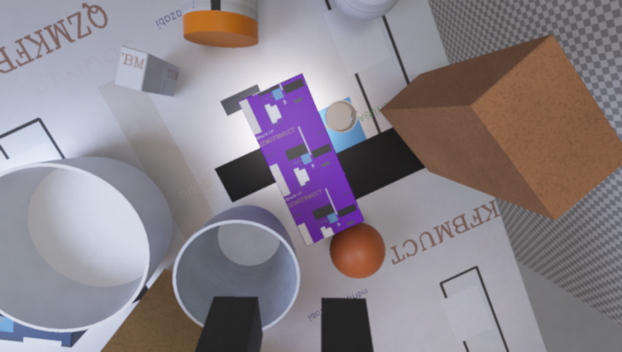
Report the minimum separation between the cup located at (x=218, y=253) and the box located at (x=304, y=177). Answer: 1 cm
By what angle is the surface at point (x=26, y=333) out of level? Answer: 0°
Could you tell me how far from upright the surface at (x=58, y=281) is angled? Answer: 6°
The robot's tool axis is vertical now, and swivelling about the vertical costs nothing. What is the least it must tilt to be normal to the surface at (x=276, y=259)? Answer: 76°
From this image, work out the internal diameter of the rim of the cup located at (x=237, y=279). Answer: 9 cm
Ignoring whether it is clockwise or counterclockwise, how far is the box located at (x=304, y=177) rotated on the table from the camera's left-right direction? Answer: 66°
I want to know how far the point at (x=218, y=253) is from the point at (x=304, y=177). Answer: 13 cm
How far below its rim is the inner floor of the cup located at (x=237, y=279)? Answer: 9 cm
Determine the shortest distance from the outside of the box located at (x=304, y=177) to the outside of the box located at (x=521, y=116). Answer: 6 cm
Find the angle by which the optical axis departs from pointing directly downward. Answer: 12°
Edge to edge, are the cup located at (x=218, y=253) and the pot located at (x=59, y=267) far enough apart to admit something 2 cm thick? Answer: Yes
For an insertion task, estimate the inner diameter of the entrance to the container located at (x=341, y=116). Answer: 3 cm
